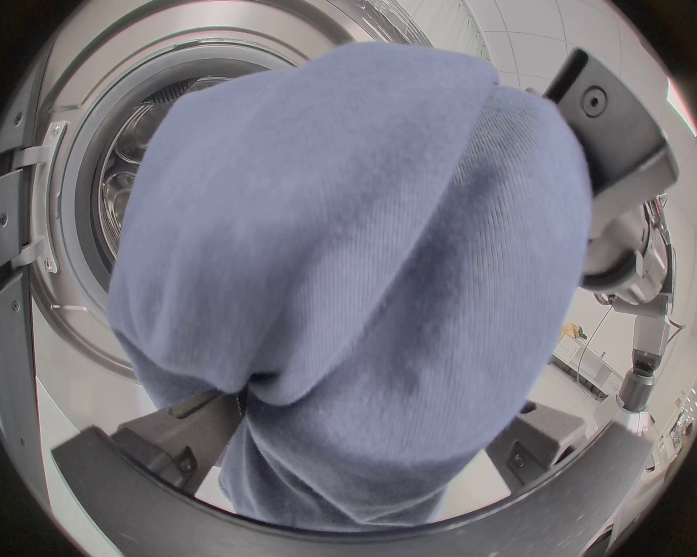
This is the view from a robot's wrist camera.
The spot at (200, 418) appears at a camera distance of 220 millimeters.
